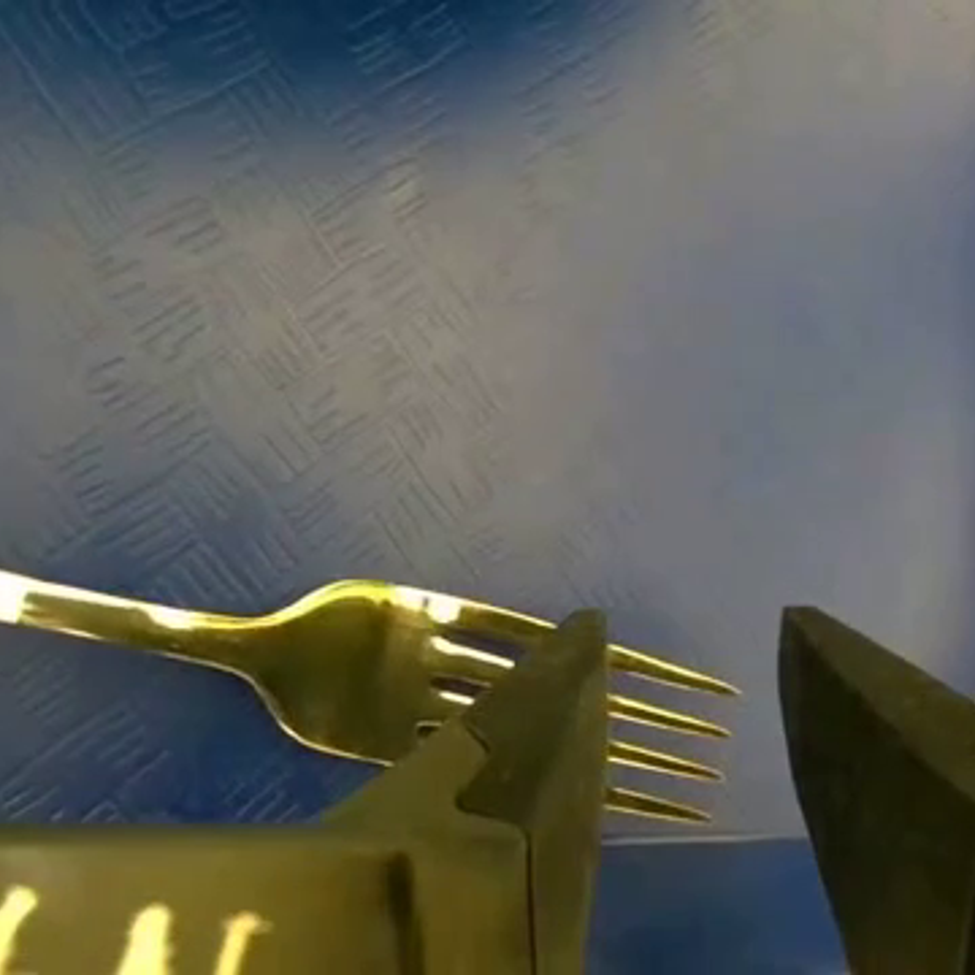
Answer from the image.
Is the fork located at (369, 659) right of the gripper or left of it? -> left
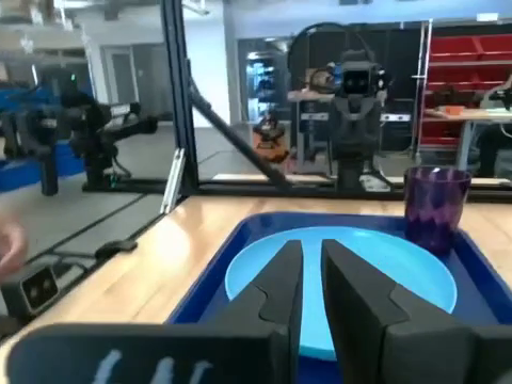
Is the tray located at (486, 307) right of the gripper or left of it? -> right
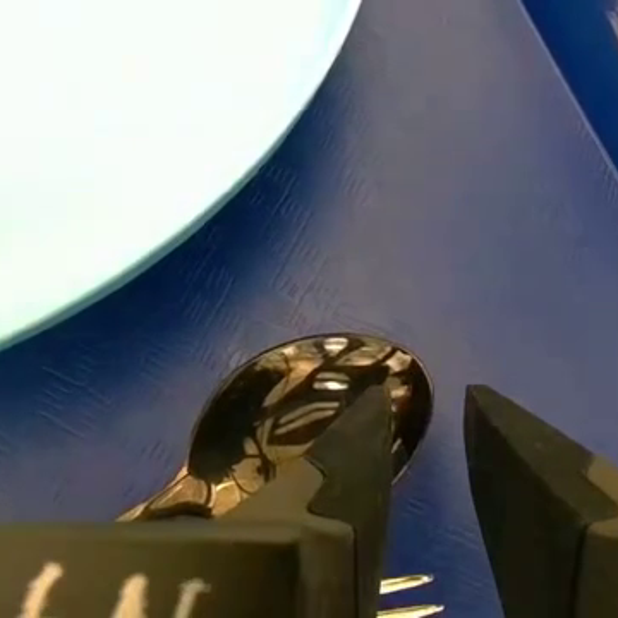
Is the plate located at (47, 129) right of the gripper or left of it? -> left
